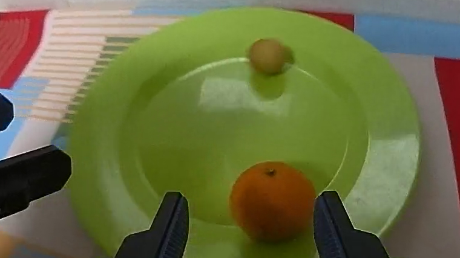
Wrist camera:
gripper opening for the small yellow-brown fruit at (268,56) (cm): 2.9
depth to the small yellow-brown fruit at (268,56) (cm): 25.7
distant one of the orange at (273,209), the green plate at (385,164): green plate
